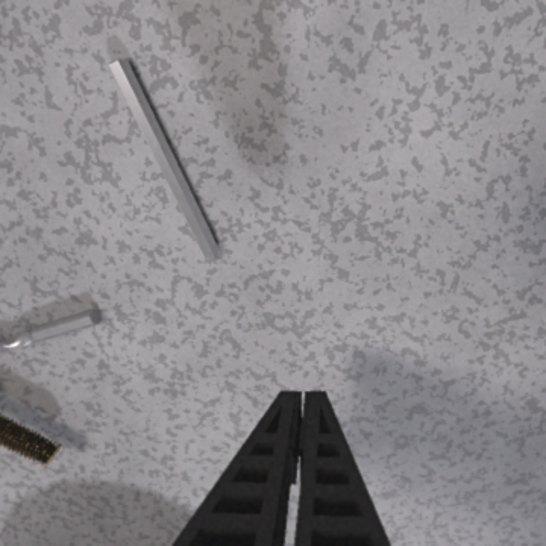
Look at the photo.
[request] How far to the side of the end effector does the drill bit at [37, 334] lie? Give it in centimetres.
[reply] 11.5 centimetres to the left
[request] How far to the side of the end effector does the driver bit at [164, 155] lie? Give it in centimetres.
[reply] 5.0 centimetres to the left
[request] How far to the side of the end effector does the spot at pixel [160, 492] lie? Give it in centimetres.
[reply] 8.1 centimetres to the left
